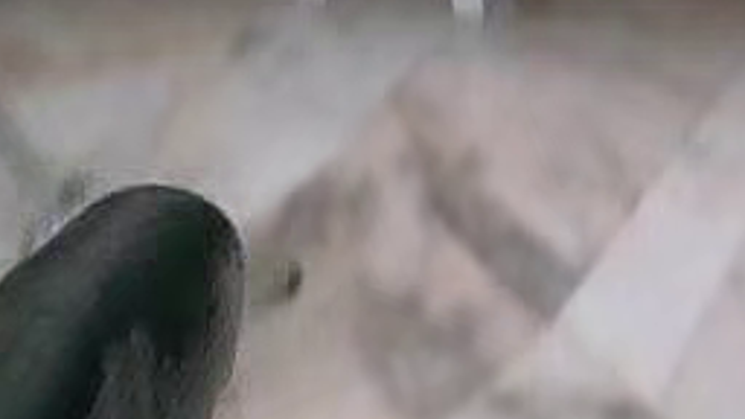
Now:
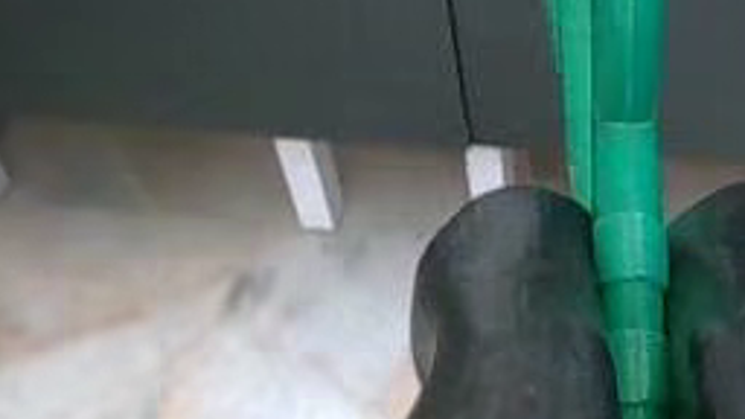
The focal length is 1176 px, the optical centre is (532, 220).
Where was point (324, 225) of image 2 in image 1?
out of view
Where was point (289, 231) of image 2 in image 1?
[289, 1]
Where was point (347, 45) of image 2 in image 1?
out of view
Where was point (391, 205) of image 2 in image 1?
out of view
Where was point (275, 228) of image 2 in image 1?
out of view
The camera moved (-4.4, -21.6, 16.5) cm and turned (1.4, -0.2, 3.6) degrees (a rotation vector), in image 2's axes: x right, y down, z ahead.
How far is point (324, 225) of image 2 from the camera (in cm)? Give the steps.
Same point in image 1: out of view, so can't triangulate
Estimated depth ≈ 119.3 cm
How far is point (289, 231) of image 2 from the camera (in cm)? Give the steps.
Same point in image 1: (289, 1)
Lens distortion: small
Without the rotation = (289, 1) rotated by (-1.4, 0.2, -3.6) degrees = (282, 46)
Parallax in y = 46 − 231 = -185 px
Pixels from centre = 46 − 220 = -174 px
Depth = (focal length × move down − pixels from centre × move ahead) / parallax = (1176 × (-21.6) − (-174) × 16.5) / (-185) = (-25401.6 − (-2871)) / (-185) = -22530.6 / (-185) = 121.8 cm
